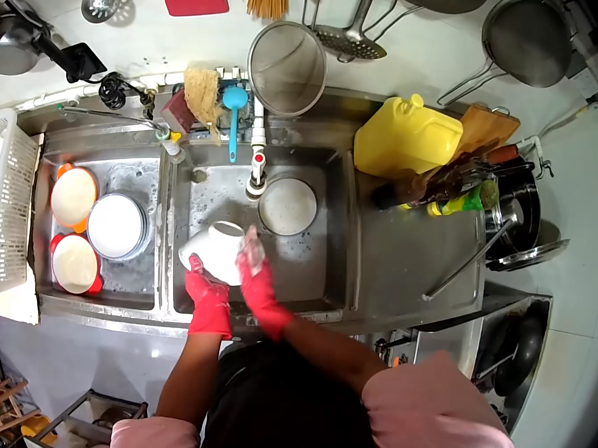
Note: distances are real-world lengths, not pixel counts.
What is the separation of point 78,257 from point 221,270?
59.1cm

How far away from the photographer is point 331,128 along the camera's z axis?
0.75m

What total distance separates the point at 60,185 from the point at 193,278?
0.66 metres

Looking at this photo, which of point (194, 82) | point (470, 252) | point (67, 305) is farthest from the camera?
point (470, 252)

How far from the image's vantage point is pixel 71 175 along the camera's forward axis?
0.66 metres

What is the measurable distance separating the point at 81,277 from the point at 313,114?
2.972ft

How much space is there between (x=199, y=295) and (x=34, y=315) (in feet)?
2.06

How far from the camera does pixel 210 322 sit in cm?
45.8

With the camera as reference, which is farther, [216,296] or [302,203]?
[302,203]

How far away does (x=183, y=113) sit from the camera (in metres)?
0.49

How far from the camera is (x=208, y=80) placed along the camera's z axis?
466 millimetres

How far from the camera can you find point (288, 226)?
91.1 centimetres

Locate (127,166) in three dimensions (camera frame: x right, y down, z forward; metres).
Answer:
(-0.534, -0.183, 0.721)

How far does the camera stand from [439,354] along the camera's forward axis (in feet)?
1.11

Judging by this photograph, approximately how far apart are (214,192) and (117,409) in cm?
152.8

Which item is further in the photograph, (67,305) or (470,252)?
(470,252)

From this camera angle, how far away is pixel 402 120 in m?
0.50

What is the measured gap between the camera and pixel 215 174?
878mm

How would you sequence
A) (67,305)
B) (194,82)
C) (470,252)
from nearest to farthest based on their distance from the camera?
1. (194,82)
2. (67,305)
3. (470,252)

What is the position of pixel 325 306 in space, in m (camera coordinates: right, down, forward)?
(0.095, 0.267, 0.864)

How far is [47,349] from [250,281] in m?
1.92

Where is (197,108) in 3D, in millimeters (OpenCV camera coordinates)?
(-210, -252, 519)
